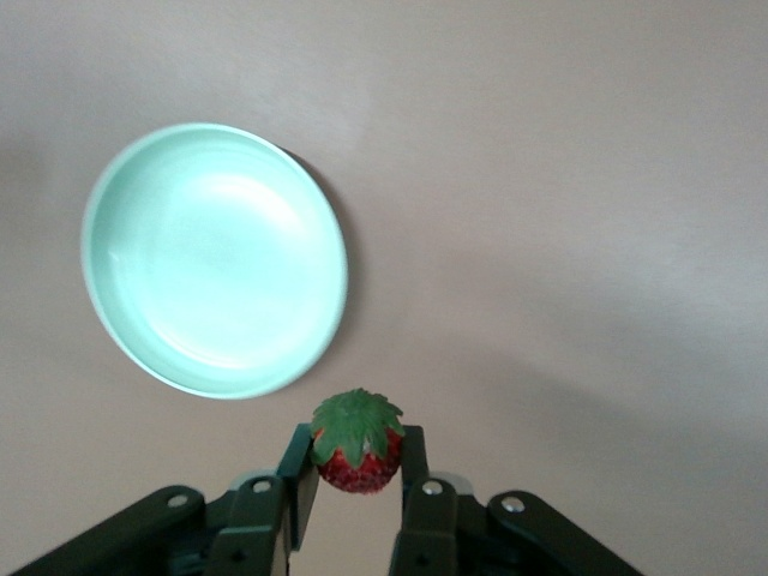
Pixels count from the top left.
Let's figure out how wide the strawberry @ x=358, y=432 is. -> Around 2.6 cm across.
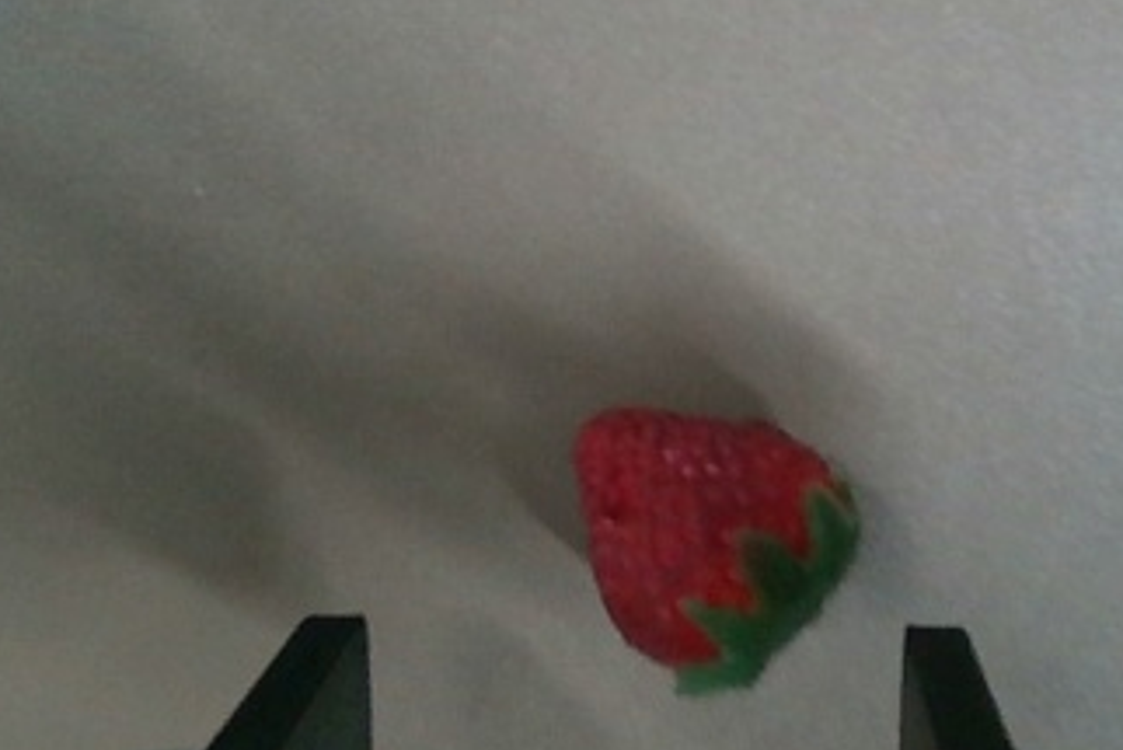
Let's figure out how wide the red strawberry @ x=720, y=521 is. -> Around 3.2 cm across.
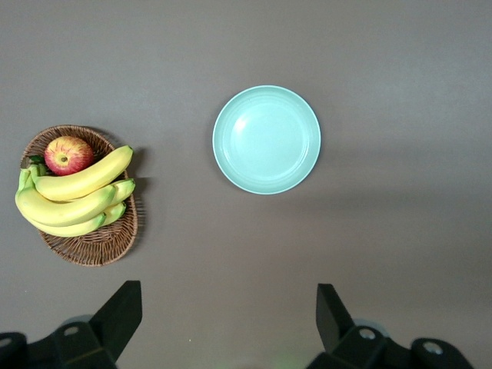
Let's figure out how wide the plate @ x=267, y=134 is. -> Around 19.8 cm across.
